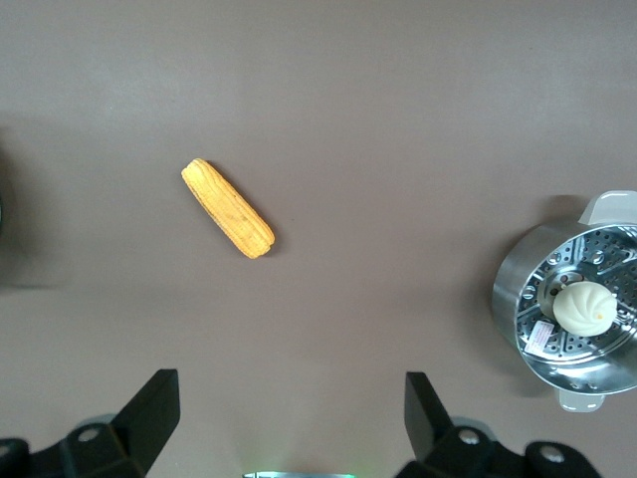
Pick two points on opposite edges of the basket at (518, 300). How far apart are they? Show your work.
Physical size ~ 27.0 cm
Edge pixels: (564, 220), (564, 408)
Size in pixels = 408 - 220 = 188 px
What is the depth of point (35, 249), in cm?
57.1
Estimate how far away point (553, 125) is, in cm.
51.2
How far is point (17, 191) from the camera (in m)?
0.55
